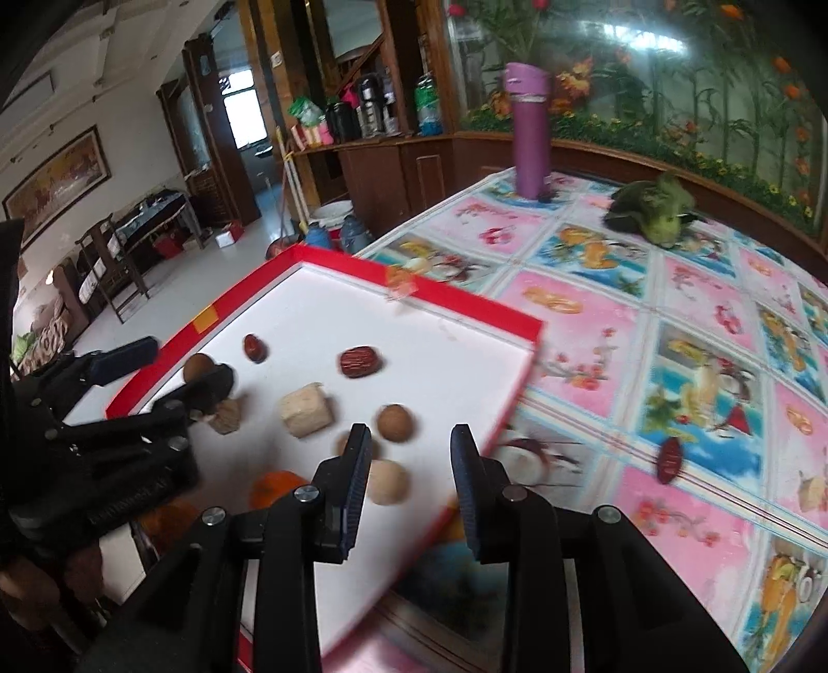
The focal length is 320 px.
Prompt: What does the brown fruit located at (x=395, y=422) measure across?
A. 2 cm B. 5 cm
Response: A

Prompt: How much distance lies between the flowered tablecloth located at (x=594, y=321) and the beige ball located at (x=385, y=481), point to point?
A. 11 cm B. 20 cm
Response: B

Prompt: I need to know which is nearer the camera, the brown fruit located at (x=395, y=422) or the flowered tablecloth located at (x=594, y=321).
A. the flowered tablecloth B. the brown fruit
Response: B

